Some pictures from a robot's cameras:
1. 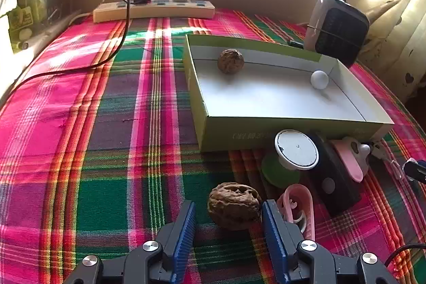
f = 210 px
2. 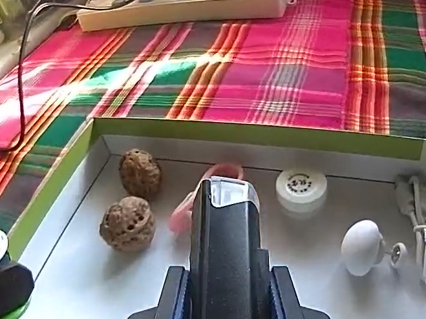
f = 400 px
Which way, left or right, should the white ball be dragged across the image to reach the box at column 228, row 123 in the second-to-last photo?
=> left
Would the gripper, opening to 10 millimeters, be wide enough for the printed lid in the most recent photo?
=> No
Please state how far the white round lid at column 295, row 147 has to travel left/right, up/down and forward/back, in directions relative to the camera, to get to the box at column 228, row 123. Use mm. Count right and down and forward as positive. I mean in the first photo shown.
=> (-45, -16, -1)
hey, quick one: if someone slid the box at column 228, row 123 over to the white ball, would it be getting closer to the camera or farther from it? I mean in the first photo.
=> farther
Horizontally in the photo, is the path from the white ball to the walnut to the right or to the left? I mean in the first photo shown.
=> left
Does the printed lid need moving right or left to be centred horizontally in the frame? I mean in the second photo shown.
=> left
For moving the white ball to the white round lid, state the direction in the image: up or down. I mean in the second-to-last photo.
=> down
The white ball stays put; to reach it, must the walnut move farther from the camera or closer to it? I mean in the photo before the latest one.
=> farther
